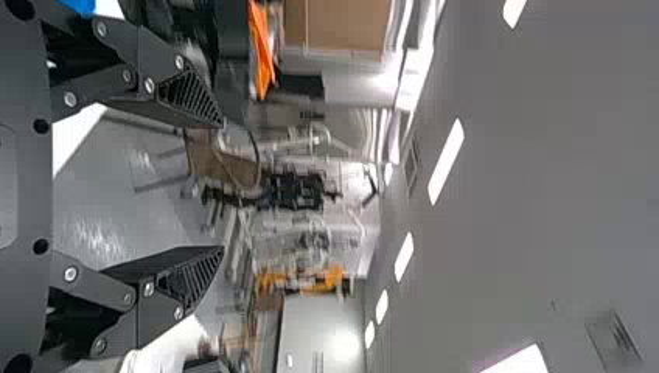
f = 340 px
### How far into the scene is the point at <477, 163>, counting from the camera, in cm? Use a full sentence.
The depth of the point at <477, 163> is 349.2 centimeters.

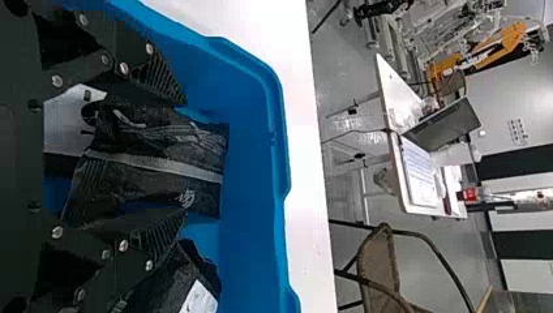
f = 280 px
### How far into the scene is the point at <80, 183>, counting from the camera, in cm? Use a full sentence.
The depth of the point at <80, 183> is 14.7 centimeters.

